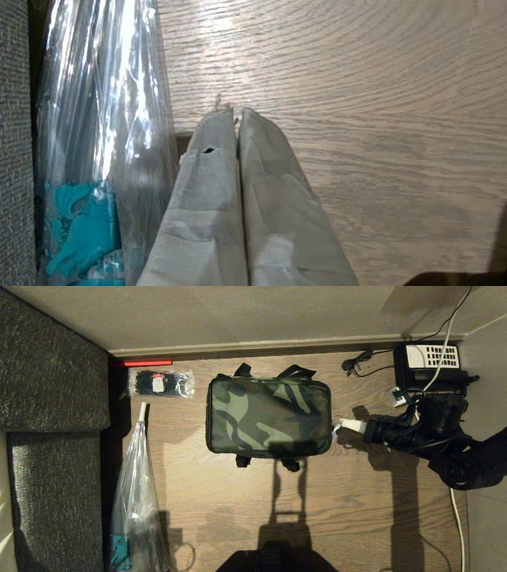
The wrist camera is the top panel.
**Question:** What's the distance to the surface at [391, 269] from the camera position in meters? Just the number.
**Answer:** 0.574

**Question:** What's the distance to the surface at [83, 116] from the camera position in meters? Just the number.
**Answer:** 0.458

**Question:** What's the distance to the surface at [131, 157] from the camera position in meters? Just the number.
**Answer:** 0.470

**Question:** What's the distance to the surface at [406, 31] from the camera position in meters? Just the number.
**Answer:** 0.553

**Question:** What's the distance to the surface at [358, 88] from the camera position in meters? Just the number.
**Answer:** 0.552

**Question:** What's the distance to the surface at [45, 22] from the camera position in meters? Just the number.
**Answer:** 0.487

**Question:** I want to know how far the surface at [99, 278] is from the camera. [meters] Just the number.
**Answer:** 0.445

